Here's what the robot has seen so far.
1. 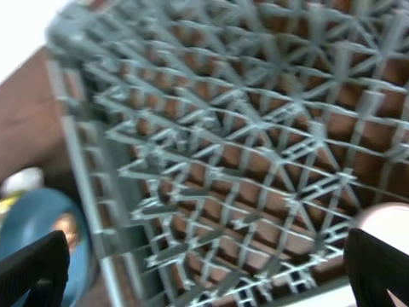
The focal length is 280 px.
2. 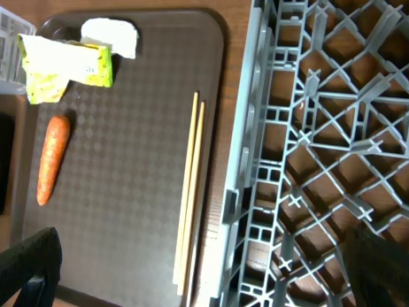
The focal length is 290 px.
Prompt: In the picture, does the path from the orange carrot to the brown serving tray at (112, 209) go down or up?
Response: Down.

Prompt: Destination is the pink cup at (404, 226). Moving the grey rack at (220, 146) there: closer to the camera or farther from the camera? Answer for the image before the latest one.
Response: Closer.

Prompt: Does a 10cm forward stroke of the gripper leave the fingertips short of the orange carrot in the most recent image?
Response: Yes.

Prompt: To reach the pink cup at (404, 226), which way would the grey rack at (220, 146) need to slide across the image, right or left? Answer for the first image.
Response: Right.

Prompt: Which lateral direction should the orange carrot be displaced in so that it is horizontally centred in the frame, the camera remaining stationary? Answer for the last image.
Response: Right.

